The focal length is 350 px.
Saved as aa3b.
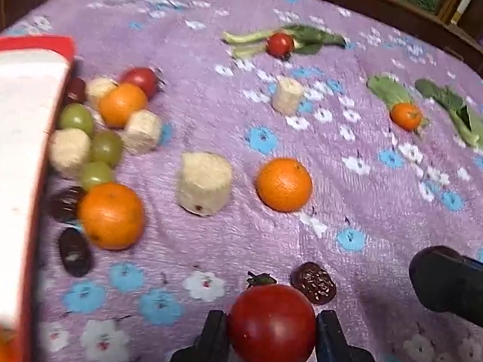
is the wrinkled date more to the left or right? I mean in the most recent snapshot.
Left.
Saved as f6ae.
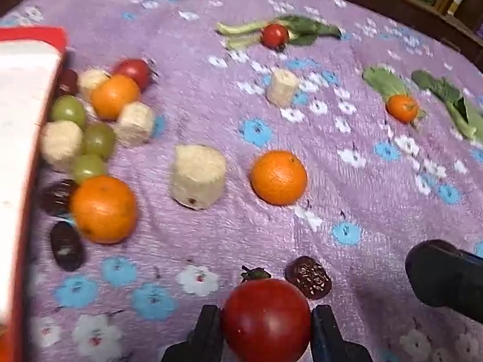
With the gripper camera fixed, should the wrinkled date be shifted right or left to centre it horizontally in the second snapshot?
Right.
